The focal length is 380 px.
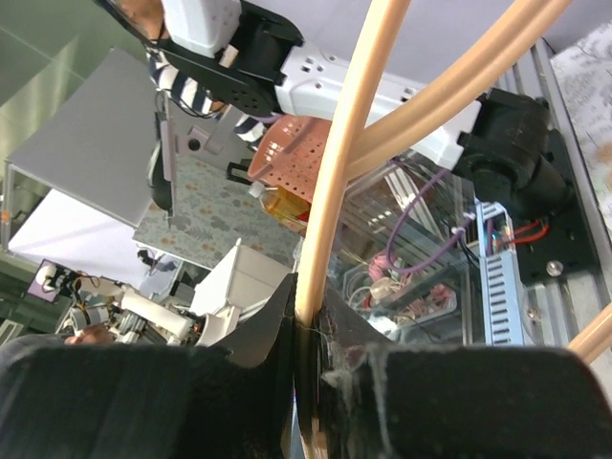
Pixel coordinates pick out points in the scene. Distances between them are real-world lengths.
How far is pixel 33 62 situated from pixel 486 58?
3634 millimetres

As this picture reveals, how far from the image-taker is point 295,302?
118 millimetres

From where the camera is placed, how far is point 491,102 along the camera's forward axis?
348 millimetres

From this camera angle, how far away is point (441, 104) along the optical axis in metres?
0.09

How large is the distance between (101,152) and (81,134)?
5.44 inches

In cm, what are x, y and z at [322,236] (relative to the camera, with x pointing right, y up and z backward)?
(0.3, -0.1, -9.6)

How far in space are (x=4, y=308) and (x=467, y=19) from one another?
5.90 metres

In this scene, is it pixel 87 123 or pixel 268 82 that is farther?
pixel 87 123

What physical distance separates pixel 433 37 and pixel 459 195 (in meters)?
0.26

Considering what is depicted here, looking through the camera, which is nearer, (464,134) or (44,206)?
(464,134)

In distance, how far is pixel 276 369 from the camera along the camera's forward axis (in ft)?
0.26

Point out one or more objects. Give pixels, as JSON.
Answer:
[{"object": "wooden hanger", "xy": [354, 124]}]

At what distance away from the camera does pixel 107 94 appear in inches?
84.96

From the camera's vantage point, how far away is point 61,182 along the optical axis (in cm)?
185.9

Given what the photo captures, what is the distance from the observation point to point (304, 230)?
0.80 m

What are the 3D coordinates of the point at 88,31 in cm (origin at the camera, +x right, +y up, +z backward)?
(-149.0, 136.7, -249.3)

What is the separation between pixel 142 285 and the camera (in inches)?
116.09

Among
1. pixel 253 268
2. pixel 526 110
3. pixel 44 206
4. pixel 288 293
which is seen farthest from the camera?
pixel 44 206
